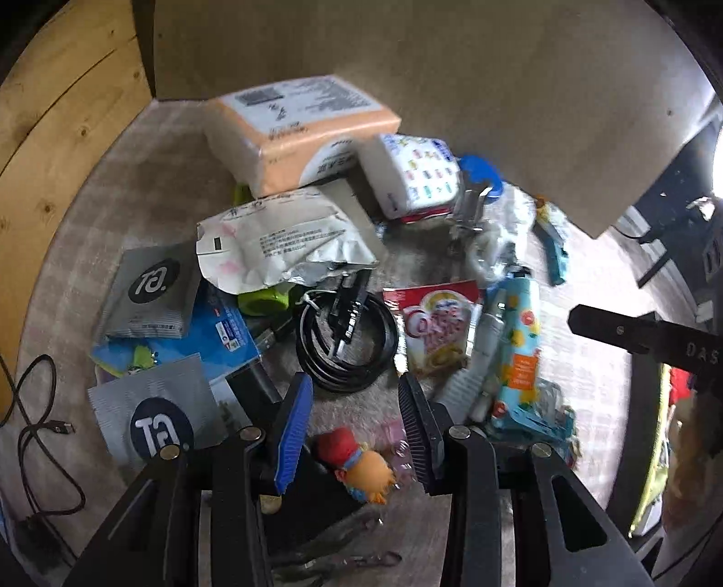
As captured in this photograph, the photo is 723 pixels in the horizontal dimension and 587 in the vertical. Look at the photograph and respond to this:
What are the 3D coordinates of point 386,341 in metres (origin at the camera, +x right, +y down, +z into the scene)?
(0.015, 0.029, 0.164)

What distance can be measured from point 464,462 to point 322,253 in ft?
0.361

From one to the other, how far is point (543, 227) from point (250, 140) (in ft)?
0.876

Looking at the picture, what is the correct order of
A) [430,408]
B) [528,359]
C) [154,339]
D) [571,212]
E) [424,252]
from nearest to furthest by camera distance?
[430,408], [154,339], [528,359], [424,252], [571,212]

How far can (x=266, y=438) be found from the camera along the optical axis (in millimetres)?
70

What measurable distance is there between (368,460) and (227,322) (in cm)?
10.3

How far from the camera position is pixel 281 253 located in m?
0.129

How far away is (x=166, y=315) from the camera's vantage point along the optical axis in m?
0.119

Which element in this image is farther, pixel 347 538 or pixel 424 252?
pixel 424 252

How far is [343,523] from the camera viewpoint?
0.123 meters

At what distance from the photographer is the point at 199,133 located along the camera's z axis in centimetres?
19.3

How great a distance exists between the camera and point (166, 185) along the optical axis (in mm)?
166

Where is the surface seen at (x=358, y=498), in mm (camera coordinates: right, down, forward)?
(-1, 109, 120)

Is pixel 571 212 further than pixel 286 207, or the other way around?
pixel 571 212

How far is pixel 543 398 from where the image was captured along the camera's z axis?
0.152 m

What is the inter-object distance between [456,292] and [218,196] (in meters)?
0.178

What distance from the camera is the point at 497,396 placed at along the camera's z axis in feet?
0.489

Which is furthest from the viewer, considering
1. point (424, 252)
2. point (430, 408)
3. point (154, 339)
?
point (424, 252)

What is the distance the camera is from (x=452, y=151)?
240 mm

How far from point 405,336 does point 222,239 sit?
0.396 feet

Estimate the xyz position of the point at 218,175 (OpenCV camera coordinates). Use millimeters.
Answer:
(-106, -90, 178)

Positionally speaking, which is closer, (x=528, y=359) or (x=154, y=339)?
(x=154, y=339)
